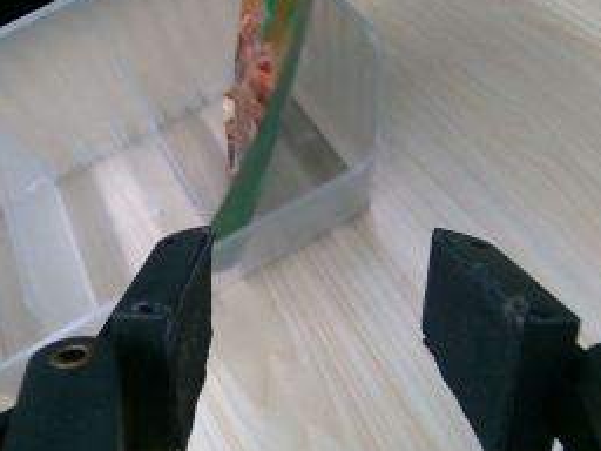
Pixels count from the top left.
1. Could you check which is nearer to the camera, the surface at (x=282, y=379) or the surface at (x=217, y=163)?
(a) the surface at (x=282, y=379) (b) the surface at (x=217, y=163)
a
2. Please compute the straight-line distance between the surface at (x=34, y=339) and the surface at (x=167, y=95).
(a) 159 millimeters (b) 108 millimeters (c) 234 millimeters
a
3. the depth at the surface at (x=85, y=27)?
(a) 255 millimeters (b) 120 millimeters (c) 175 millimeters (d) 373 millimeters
a
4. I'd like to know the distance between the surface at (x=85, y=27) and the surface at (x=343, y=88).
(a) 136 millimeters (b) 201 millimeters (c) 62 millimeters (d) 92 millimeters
a
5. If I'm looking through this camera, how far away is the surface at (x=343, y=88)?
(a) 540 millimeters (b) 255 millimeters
b
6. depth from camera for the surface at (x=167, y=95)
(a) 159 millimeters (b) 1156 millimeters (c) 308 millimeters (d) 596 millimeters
c
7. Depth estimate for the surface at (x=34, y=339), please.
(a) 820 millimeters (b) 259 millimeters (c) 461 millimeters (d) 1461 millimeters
b
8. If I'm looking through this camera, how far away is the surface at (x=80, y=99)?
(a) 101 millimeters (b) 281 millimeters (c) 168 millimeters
b
